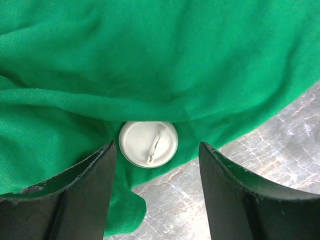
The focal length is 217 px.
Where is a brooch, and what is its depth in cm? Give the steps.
Pixel: (148, 144)
Opposite edges: (119, 144), (177, 144)
Span in the image = 177 - 119 = 58 px
Physical span ≈ 4.2 cm
Depth = focal length × physical span / span in the image = 217 × 4.2 / 58 = 15.7 cm
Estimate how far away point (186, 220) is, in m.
0.191
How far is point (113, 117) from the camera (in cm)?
13.3
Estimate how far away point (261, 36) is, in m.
0.135
